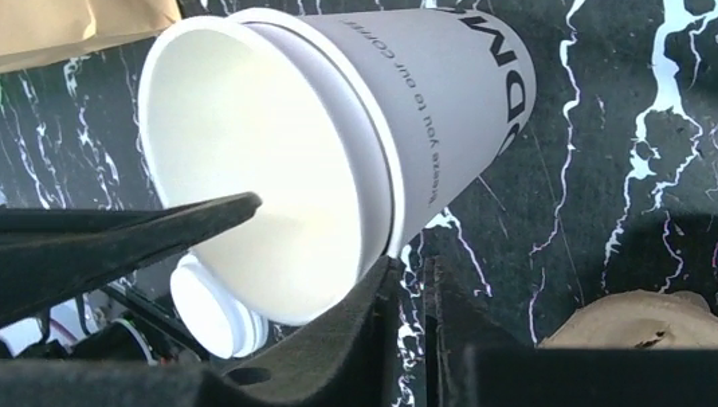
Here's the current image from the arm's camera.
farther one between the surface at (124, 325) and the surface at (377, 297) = the surface at (124, 325)
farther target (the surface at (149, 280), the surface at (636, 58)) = the surface at (149, 280)
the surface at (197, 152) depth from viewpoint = 7 inches
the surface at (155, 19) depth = 14 inches
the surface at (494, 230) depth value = 11 inches
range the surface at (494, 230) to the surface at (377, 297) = 7 inches
